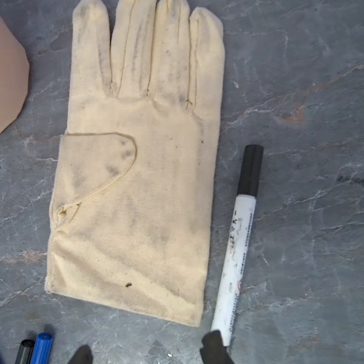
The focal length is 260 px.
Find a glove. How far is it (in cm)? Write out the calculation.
Pixel: (137, 189)
Edge pixels: (60, 145), (215, 162)
Apparent span = √((215 - 60)² + (162 - 145)²) = 156 px
Physical span ≈ 12.8 cm
Distance = focal length × physical span / apparent span = 260 × 12.8 / 156 = 21.3 cm
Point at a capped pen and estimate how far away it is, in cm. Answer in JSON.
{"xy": [237, 249], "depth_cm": 17.8}
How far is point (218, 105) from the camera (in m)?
0.192
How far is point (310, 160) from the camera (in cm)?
18.2
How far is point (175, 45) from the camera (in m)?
0.199
